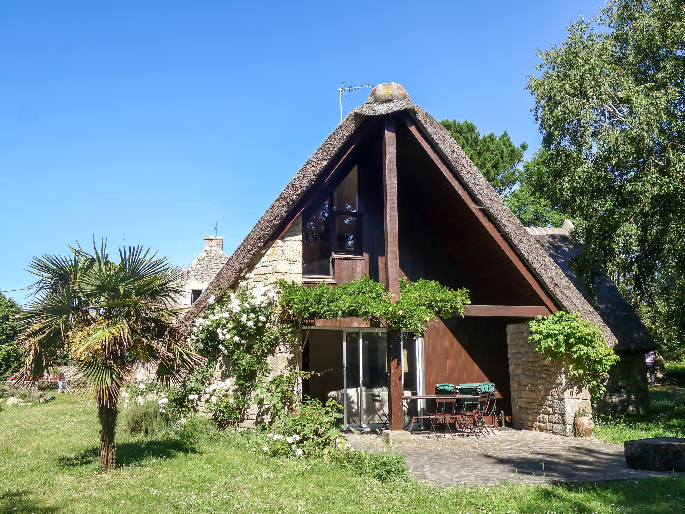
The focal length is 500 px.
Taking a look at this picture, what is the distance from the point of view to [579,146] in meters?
10.8

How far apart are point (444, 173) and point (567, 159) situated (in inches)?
158

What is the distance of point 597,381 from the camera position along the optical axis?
8.73 meters

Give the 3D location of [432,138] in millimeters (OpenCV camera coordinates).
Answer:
(1613, -2115, 8930)

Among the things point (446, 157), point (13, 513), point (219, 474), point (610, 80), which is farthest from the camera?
point (610, 80)

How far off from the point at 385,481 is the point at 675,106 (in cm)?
1008

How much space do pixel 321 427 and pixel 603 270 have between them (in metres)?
8.54

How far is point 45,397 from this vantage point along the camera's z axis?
17719 millimetres

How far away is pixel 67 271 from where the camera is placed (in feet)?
20.0

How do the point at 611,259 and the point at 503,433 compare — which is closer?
the point at 503,433

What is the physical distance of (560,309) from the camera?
29.8 feet

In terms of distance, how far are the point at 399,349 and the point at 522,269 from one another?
2.87 meters

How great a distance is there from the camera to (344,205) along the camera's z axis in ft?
34.3

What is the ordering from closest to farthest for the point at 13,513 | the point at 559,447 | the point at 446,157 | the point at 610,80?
the point at 13,513, the point at 559,447, the point at 446,157, the point at 610,80

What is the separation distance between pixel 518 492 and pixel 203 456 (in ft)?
12.9

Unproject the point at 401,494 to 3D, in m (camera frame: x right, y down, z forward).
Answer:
(0.58, 2.33, 4.90)

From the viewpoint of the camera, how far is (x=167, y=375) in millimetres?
6195

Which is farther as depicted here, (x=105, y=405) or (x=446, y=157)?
(x=446, y=157)

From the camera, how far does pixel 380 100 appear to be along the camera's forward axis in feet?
28.6

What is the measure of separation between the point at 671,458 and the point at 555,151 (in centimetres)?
774

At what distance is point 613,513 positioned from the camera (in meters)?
4.34

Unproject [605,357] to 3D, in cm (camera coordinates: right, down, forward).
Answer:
(448, 172, 849)

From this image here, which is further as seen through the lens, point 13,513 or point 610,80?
point 610,80
